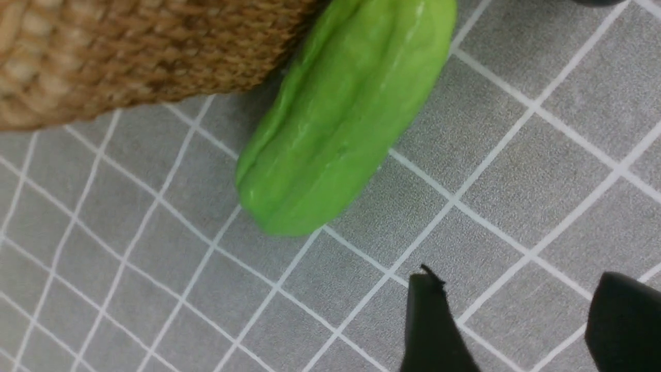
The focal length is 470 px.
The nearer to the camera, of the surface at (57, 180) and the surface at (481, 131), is the surface at (481, 131).
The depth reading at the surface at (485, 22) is 6.8 inches.
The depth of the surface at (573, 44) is 6.5 inches.
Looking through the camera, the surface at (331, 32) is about 6.1 inches away.
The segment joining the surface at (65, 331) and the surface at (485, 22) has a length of 12.1 inches.
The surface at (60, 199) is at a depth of 10.7 inches.
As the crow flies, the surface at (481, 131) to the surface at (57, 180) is 9.2 inches.
